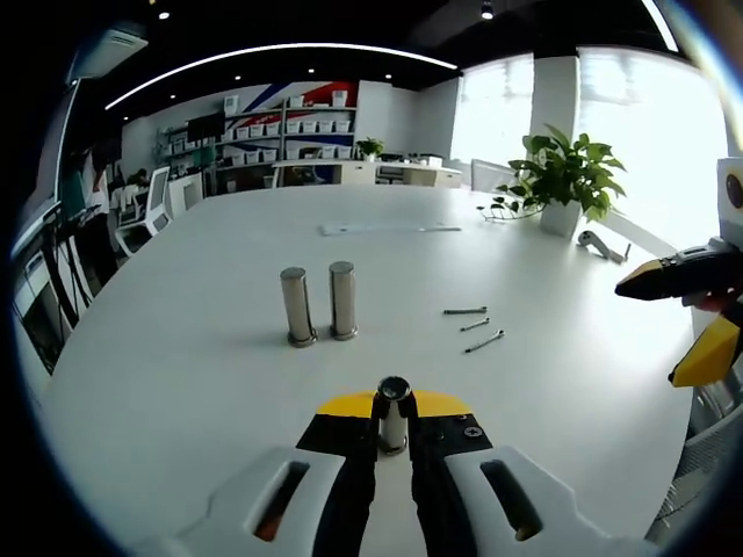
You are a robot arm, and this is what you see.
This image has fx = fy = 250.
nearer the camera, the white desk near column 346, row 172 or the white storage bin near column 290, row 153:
The white desk.
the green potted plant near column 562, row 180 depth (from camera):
536mm.
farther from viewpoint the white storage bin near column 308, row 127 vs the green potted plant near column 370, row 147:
The white storage bin.
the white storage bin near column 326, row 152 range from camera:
4310mm.
